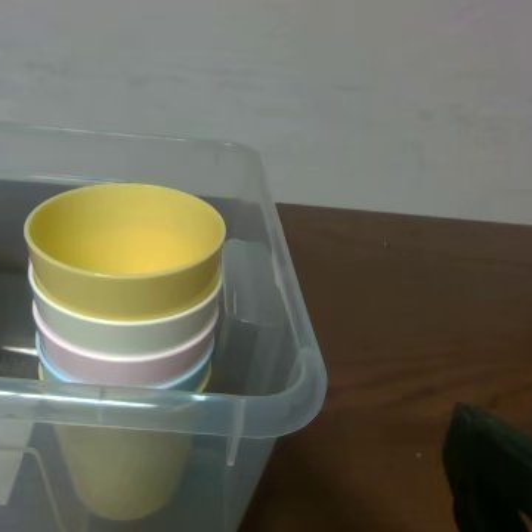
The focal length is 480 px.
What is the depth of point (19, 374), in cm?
32.3
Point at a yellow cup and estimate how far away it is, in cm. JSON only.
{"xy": [121, 238], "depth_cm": 21.4}
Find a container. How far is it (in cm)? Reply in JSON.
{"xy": [0, 164], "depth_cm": 37.1}
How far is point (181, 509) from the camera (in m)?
0.21
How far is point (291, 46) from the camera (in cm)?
52.4
